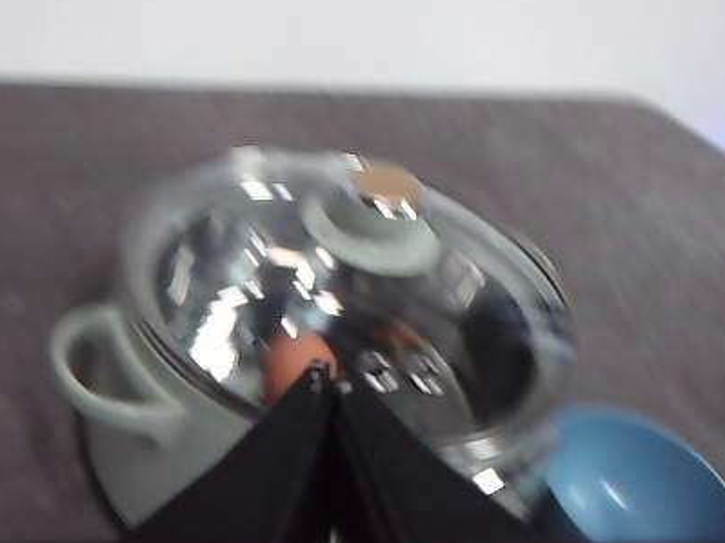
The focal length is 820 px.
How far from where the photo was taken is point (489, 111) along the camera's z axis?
102.9 cm

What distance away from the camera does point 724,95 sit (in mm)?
1319

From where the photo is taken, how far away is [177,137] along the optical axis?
775 mm

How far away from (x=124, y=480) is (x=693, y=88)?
1.144 metres

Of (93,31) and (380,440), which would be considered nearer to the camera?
(380,440)

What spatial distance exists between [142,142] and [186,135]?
4.8cm

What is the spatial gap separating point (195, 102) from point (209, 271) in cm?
43.3

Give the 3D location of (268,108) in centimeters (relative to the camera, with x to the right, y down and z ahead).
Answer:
(-10.2, -17.7, 88.0)

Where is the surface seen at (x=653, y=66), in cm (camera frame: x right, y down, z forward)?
(42.0, -29.8, 120.0)

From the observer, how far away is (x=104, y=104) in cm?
79.5

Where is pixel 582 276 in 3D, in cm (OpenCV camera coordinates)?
(19.9, 0.4, 76.0)

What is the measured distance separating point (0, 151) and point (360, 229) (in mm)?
426

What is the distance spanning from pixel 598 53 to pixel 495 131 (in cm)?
26.1

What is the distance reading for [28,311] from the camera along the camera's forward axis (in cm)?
54.0

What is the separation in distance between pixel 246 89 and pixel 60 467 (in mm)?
553

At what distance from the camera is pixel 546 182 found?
90.2 cm

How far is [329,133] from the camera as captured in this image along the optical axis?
867 millimetres

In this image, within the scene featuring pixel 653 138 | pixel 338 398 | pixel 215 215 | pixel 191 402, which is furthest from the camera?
pixel 653 138

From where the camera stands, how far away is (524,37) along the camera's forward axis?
1.060 meters

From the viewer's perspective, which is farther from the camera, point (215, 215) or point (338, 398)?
point (215, 215)

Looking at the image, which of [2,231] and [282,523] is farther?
[2,231]

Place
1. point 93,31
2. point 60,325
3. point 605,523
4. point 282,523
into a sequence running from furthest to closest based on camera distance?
point 93,31 → point 60,325 → point 605,523 → point 282,523

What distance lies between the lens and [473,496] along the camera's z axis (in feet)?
0.296
